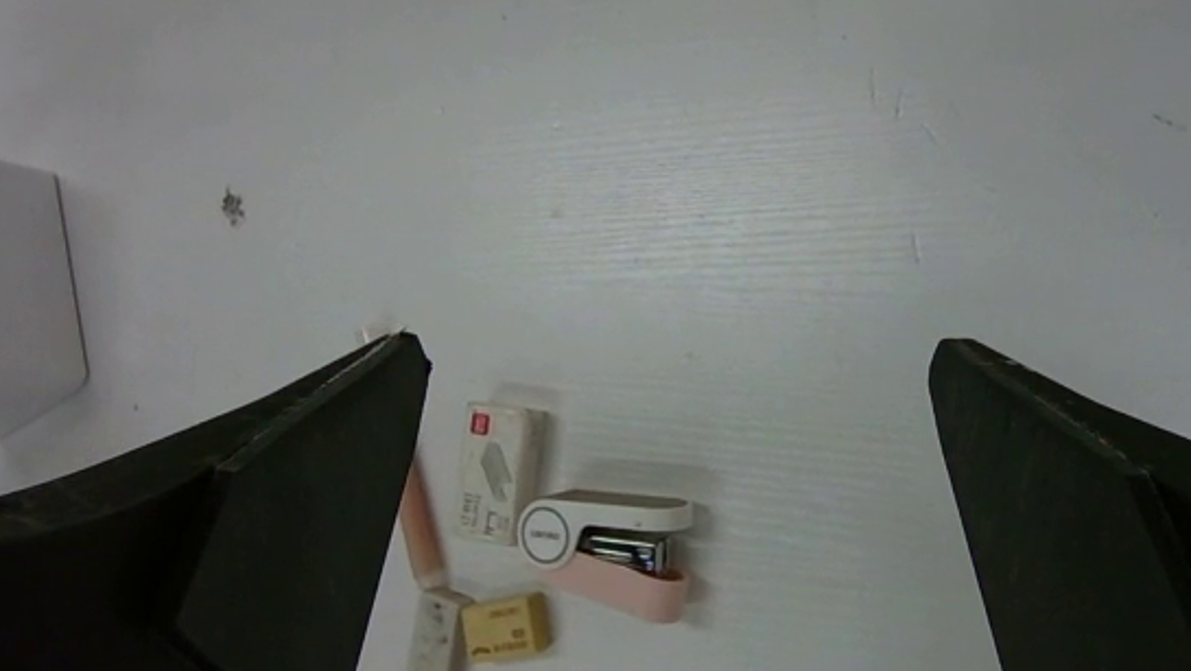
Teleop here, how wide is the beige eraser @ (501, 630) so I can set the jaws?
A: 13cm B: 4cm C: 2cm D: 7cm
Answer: C: 2cm
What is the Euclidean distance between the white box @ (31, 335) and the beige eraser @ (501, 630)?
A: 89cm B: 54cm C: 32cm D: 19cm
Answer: C: 32cm
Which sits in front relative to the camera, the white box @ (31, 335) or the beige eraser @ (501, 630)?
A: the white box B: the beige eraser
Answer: B: the beige eraser
